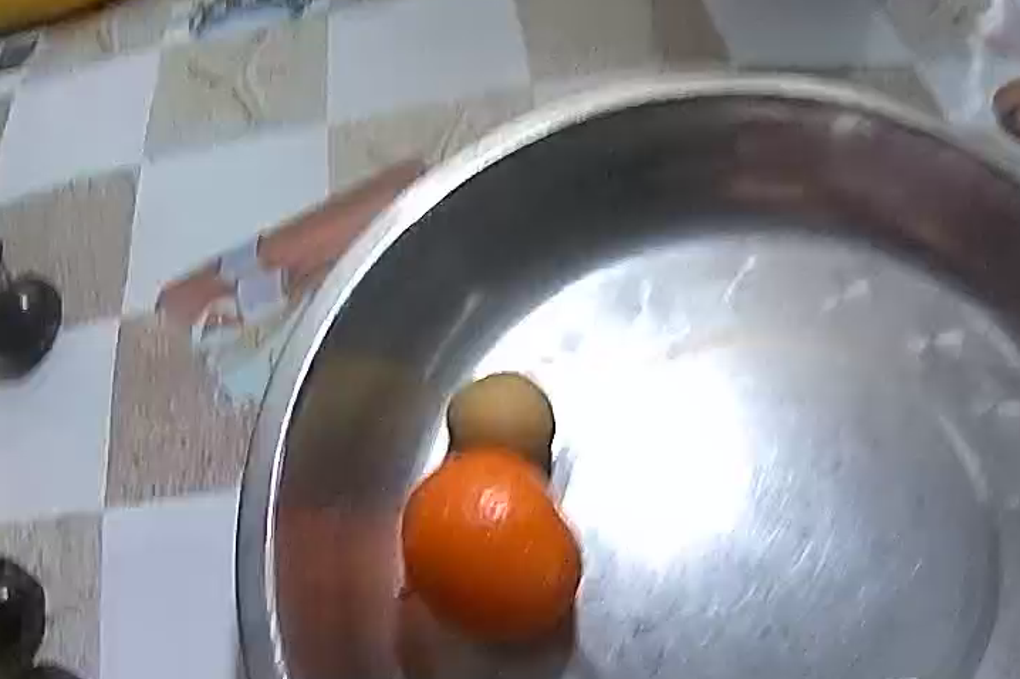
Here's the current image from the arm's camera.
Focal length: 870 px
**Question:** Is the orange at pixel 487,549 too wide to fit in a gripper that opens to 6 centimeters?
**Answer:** No.

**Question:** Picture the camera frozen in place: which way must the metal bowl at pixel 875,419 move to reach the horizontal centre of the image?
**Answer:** Left.

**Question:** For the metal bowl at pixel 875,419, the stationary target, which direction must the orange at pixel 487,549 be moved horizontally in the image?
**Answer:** Right.

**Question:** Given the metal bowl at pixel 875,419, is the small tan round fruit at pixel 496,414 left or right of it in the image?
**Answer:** Left.

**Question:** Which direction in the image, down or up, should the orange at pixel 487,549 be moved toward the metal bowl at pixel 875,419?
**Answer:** Up.

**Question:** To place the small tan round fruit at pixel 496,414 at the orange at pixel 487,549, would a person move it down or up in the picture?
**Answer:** Down.

